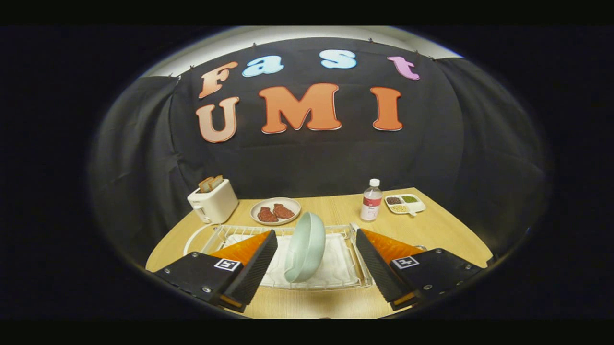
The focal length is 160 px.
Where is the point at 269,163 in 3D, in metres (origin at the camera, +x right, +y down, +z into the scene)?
(-0.191, -0.081, 0.717)

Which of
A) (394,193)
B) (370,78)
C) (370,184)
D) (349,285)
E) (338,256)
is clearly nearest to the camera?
(349,285)

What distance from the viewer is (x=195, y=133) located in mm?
669

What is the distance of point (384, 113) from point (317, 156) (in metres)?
0.390

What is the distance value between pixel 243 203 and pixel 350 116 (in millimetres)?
671

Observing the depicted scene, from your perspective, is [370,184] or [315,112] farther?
[315,112]

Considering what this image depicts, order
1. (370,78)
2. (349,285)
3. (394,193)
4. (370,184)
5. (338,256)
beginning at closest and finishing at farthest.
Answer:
(349,285) < (338,256) < (370,184) < (370,78) < (394,193)

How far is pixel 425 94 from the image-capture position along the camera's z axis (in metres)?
0.523

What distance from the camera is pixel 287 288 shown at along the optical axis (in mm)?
264

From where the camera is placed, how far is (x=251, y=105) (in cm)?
60.4

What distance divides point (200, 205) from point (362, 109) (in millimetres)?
775

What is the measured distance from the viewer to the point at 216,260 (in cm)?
7.2

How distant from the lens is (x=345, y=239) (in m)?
0.428

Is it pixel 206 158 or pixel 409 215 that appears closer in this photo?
pixel 409 215

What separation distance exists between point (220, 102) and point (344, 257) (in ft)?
2.920

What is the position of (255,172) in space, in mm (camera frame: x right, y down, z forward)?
(-271, -34, 739)

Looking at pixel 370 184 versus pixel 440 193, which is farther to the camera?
pixel 440 193

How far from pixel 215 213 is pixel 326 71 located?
0.795 m

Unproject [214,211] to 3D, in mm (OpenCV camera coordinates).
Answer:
(-343, 135, 476)

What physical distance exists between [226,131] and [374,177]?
2.522 feet

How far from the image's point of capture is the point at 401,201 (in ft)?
1.876

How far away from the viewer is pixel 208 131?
659mm

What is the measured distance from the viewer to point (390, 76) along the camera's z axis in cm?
51.1
